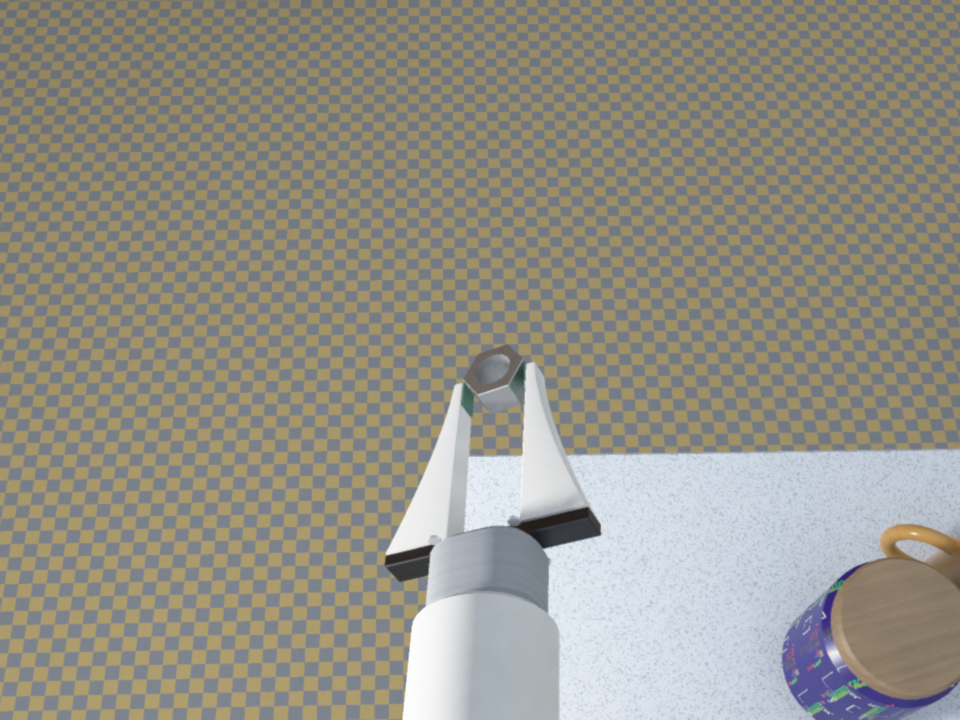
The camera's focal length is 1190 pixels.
what depth is the jar @ 876,643 at
Tell me briefly.
Answer: Roughly 0.651 m from the viewpoint.
I'd like the distance from the camera to the point at 77,297. Tell me briefly.
Answer: Approximately 1.702 m.
Estimate how far the jar @ 876,643 lies from the nut @ 490,371 in the physical scene. Answer in a sentence.
Answer: The distance is about 0.285 m.
Figure out whether the point at 799,615 or the nut @ 490,371 is nearer the camera. Tell me briefly.
Answer: The nut @ 490,371, I think.
Estimate the distance between the camera and the point at 914,329. Answer in a sentence.
Answer: It's 1.699 m away.
Next: the point at 543,404 or the point at 810,692, which is closer to the camera? Tell me briefly.
Answer: Looks like the point at 543,404.
